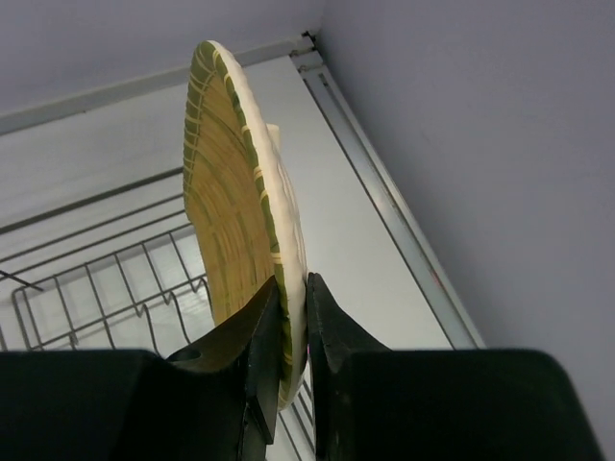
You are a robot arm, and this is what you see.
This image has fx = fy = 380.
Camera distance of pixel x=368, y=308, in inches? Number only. 17.8
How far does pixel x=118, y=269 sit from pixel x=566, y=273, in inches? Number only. 17.7
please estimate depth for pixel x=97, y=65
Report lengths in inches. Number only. 17.8
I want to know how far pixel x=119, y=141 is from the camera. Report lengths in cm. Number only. 45.6
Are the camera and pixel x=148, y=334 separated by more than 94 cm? nope
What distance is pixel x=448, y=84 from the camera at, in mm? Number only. 383
